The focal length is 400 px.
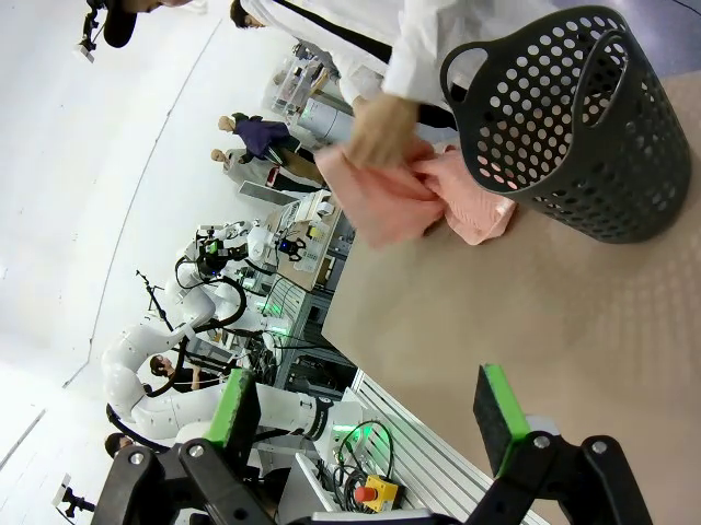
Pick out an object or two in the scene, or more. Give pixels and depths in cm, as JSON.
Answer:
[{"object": "basket", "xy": [581, 119], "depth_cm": 24.9}, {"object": "towel", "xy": [421, 201], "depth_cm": 77.8}]

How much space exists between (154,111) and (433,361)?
390.9 centimetres

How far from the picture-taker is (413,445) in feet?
2.816

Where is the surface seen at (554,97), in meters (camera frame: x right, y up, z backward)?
(0.269, 0.229, -0.445)

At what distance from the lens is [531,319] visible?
515 mm

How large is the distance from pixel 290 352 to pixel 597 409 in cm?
156.4

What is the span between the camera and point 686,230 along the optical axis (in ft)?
1.070

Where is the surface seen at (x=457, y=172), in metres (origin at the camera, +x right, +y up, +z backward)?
(0.197, 0.184, -0.714)

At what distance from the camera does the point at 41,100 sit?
2.936 meters

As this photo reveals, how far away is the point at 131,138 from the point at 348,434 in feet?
12.131

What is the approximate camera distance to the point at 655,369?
1.049 ft

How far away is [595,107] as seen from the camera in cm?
43.9

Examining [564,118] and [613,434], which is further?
[564,118]

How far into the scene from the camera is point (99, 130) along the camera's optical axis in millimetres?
3267

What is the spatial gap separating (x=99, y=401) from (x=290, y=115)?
3.433m

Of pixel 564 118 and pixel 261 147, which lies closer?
pixel 564 118

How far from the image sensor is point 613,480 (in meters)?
0.072

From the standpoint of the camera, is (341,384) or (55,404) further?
(55,404)
